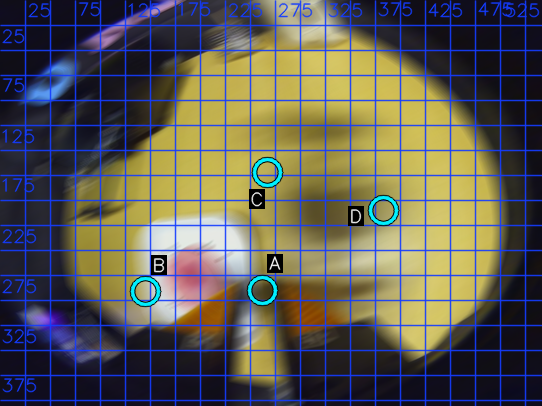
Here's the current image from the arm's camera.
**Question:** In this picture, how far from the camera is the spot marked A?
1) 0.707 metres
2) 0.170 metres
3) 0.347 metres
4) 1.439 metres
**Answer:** 2

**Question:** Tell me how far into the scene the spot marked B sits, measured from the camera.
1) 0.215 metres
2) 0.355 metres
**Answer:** 1

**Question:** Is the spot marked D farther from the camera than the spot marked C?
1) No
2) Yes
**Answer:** 1

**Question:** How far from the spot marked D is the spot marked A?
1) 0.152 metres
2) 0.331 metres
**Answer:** 1

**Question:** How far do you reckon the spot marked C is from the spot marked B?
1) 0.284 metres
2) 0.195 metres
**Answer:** 1

